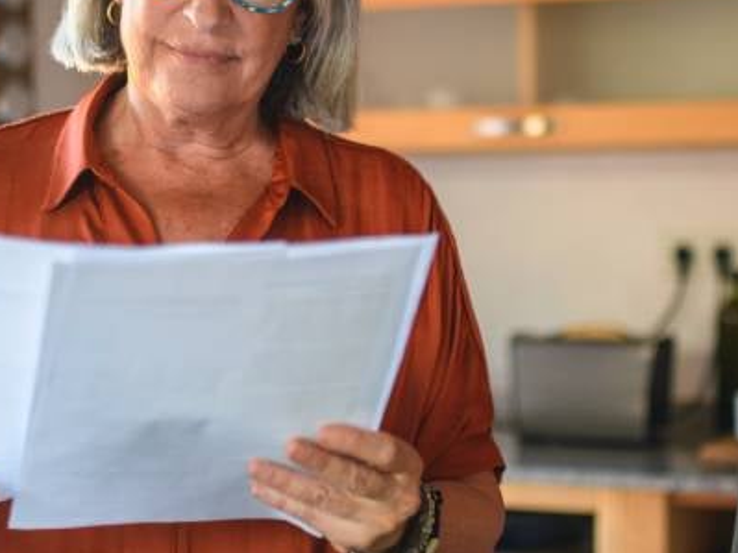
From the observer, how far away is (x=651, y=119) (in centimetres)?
306

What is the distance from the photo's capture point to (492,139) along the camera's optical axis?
3179 mm

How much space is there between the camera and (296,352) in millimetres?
1043

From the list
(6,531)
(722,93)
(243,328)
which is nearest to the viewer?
(243,328)

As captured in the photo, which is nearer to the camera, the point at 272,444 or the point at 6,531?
the point at 272,444

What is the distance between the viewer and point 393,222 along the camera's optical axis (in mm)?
1476

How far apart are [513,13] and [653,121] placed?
35 centimetres

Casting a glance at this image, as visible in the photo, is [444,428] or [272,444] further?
[444,428]

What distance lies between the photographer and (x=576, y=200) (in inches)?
135

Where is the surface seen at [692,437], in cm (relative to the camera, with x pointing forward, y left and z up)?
(321, -61, -30)

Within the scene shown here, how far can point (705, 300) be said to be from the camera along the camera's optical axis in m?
3.35

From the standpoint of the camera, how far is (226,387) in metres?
1.04

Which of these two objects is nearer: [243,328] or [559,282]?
[243,328]

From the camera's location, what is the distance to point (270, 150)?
1494 mm

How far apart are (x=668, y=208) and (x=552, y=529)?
775mm

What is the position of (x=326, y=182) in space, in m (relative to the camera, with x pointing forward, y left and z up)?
(1.46, 0.04, 0.08)

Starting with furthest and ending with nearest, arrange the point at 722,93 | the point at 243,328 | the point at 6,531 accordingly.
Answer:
the point at 722,93, the point at 6,531, the point at 243,328

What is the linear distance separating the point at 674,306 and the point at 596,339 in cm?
31

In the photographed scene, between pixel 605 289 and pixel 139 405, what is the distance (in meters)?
2.47

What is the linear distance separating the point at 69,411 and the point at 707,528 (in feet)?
6.77

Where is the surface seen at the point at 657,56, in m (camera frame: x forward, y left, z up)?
(3.10, -0.52, 0.40)

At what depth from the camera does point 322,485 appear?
1.11 metres

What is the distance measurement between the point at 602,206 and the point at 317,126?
6.28ft
